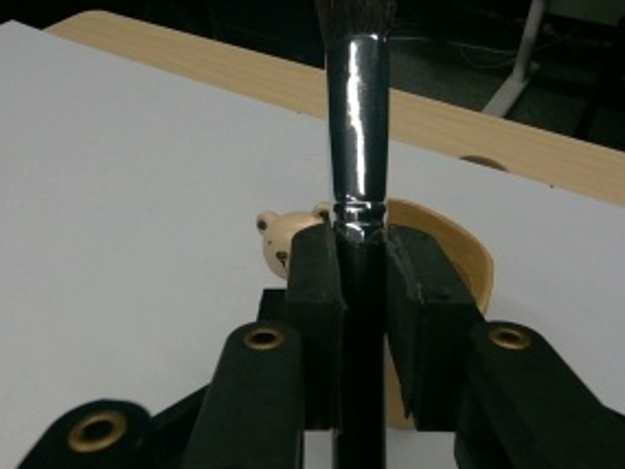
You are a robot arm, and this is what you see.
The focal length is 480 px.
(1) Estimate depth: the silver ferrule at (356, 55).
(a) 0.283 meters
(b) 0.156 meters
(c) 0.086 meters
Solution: c
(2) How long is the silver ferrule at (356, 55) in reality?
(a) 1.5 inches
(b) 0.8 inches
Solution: a
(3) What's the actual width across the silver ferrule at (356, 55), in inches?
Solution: 0.4 inches
